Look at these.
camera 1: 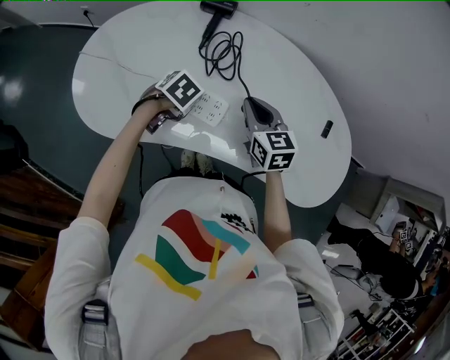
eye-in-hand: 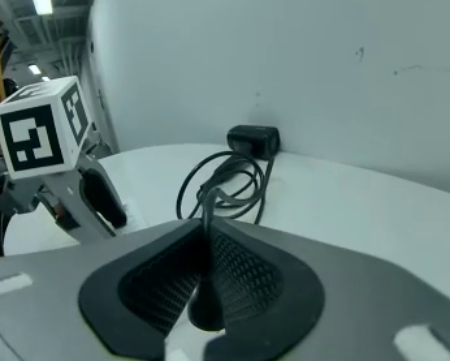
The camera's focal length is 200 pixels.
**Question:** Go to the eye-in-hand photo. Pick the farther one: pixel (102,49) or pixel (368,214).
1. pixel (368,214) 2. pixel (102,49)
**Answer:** 2.

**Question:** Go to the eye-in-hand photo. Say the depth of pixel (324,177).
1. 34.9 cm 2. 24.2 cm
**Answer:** 1.

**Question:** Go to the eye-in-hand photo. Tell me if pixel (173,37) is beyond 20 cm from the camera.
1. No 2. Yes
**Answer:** 2.

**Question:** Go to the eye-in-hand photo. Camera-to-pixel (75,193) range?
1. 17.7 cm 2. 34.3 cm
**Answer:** 1.

